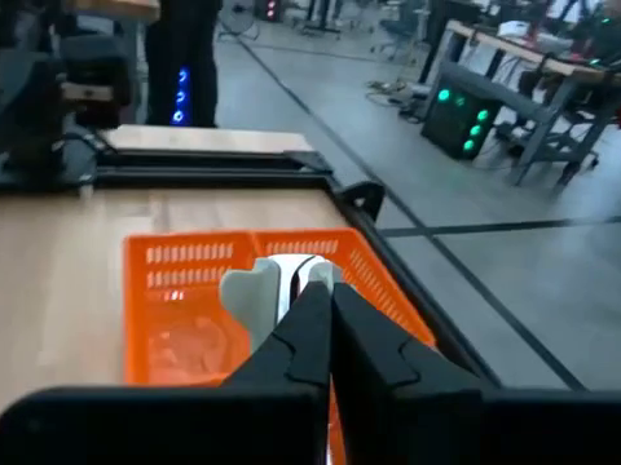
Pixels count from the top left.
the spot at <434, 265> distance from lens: 203.1 cm.
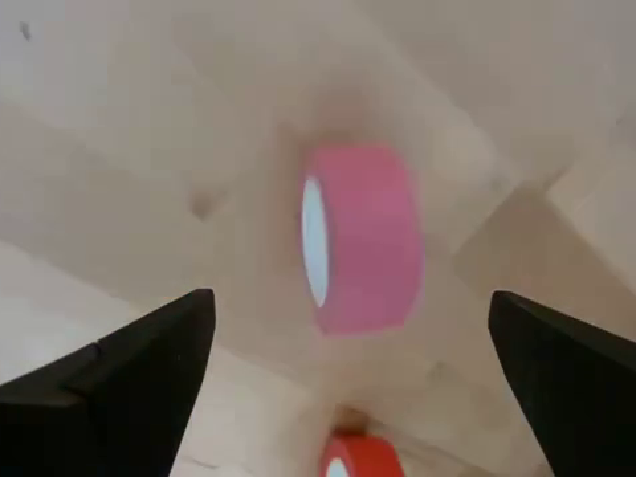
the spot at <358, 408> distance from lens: 22.6 cm.
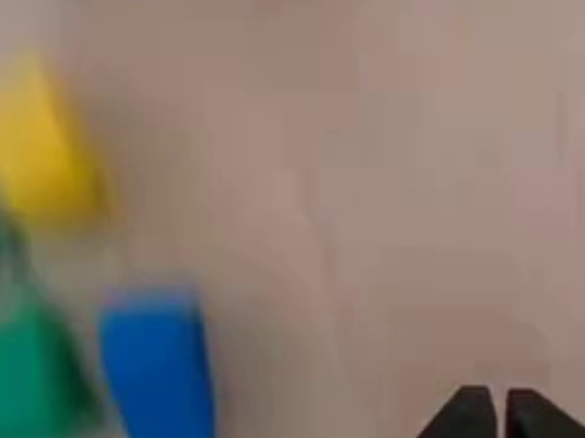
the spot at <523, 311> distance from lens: 18.3 cm.
